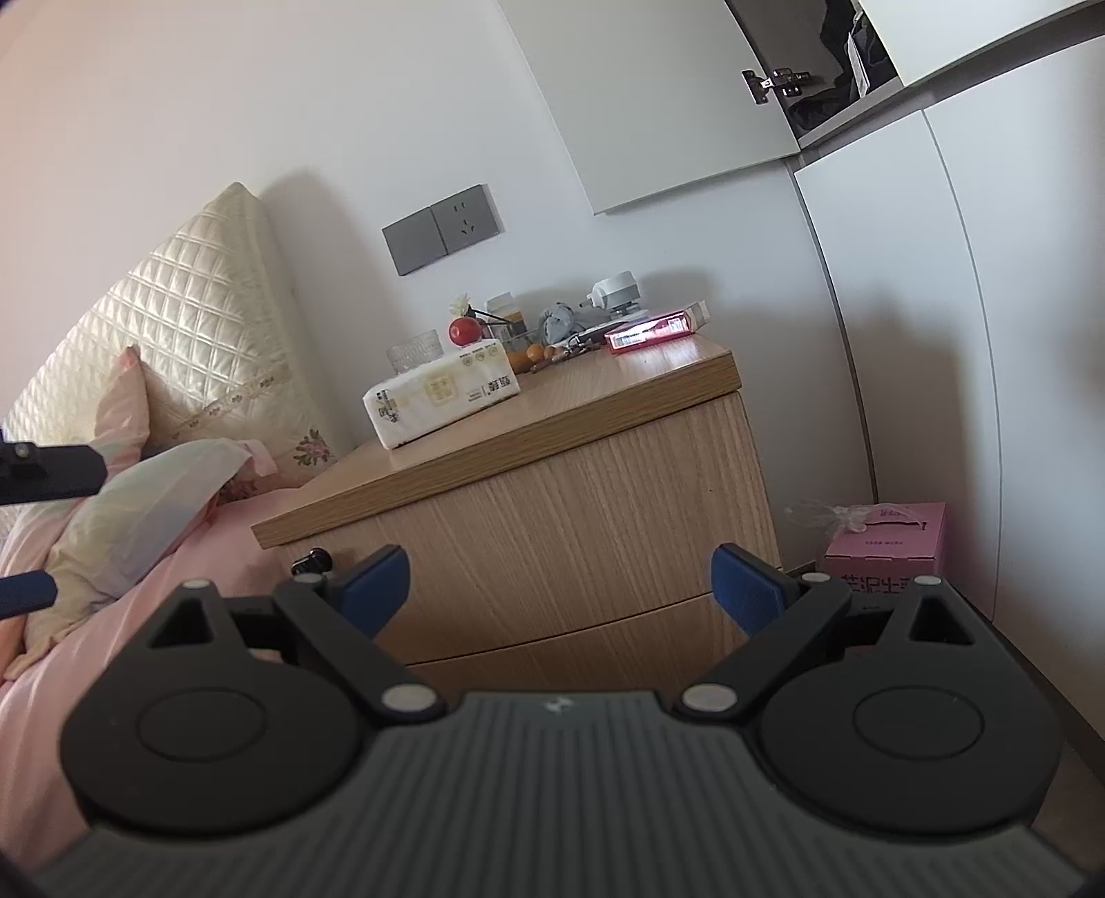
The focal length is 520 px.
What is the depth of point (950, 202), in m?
0.36
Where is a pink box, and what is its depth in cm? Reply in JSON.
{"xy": [880, 559], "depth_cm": 52.4}
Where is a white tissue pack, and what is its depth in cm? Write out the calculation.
Pixel: (443, 391)
Edge pixels: (373, 421), (508, 362)
Apparent size = sqrt((508 - 373)**2 + (421 - 362)**2) = 147 px
Real size ~ 13.1 cm
Depth = focal length * real size / apparent size = 520 * 13.1 / 147 = 46.3 cm
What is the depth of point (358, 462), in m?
0.46
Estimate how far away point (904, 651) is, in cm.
5.8
